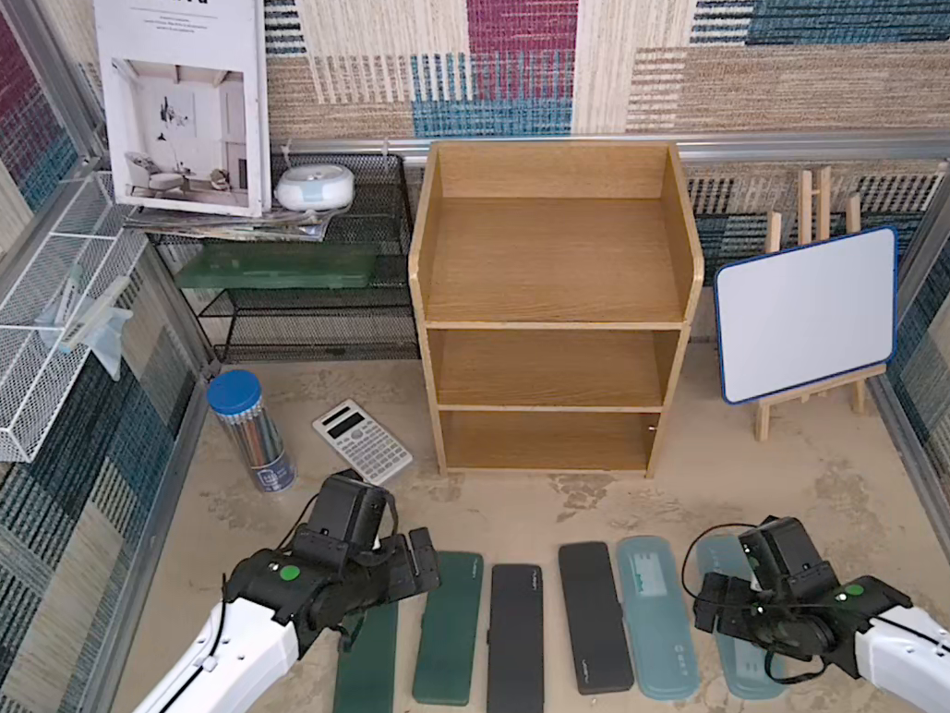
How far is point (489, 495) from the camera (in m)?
1.052
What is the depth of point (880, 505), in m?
1.031
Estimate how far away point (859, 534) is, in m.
1.003
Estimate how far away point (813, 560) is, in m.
0.682
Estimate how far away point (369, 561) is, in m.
0.672
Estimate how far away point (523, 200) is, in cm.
95.3
